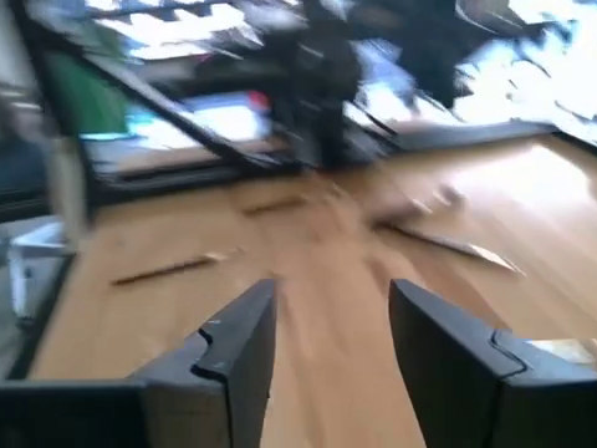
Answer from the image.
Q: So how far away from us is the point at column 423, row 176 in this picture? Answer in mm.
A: 585 mm
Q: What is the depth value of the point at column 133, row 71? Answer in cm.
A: 52.4 cm
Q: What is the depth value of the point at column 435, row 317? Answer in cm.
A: 8.0 cm
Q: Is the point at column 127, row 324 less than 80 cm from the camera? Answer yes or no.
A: yes
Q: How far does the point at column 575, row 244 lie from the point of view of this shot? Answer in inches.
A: 16.8 in
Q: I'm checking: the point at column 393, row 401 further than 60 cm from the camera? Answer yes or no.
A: no
